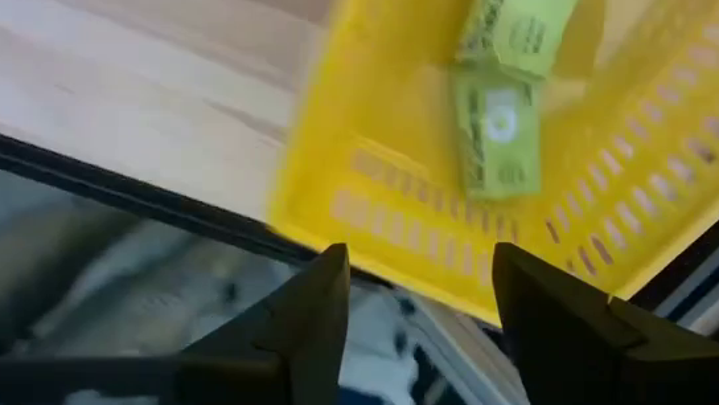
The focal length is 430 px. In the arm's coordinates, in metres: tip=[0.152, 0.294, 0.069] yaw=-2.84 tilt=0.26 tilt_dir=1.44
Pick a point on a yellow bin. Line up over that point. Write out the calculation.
Yellow bin: at (525, 209)
Spot straight below the gripper: (439, 130)
Error right in the picture: about 0.039 m
Error up in the picture: about -0.033 m
Picture right, in the arm's axes = (cos(yaw), sin(yaw)) = (cos(-2.84), sin(-2.84)) = (-0.955, -0.297)
Picture up, in the arm's axes = (-sin(yaw), cos(yaw)) = (0.297, -0.955)
Move = error right * picture right + error up * picture up = 0.039 * (-0.955, -0.297) + (-0.033) * (0.297, -0.955) = (-0.047, 0.020) m
New position = tip + move = (0.152, 0.294) + (-0.047, 0.020) = (0.105, 0.314) m
Distance to move = sqrt((-0.047)^2 + 0.020^2) = 0.051 m
Lined up to begin with (within 0.02 m)? 0.051 >= 0.02, so no
